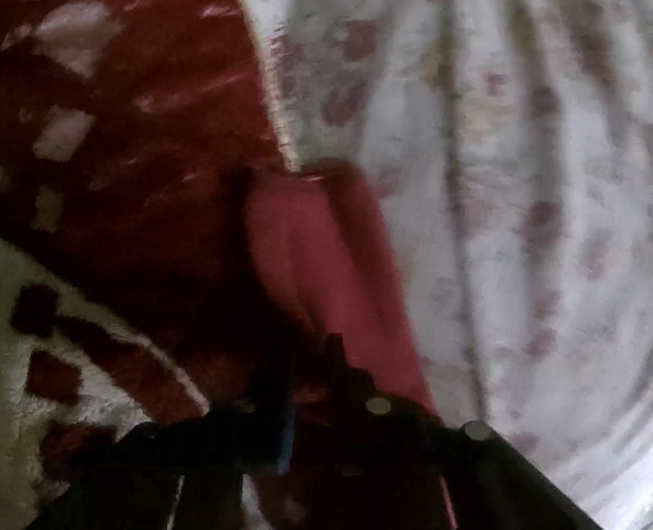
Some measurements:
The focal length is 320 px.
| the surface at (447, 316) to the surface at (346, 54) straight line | 14.4 cm |
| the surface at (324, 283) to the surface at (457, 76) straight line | 11.7 cm |
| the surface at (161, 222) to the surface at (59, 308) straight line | 4.9 cm |
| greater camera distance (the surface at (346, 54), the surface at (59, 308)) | the surface at (346, 54) |
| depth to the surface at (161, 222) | 10.1 cm |
